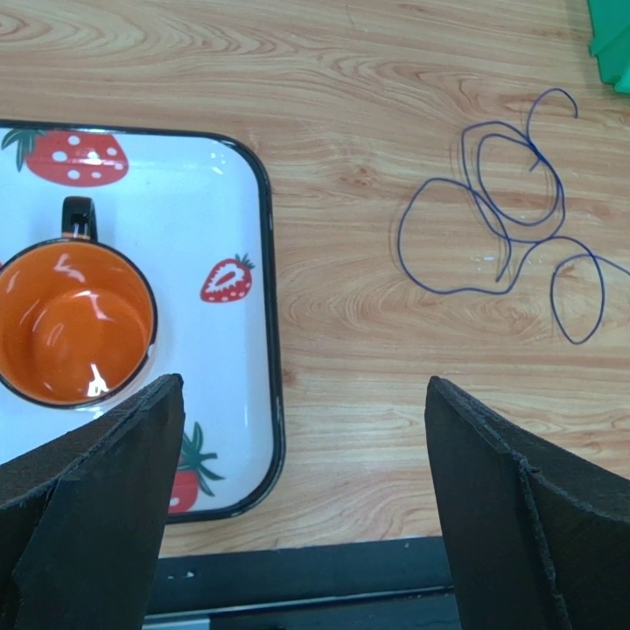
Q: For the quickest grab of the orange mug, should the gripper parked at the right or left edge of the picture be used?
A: left
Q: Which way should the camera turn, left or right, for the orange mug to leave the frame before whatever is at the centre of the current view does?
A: right
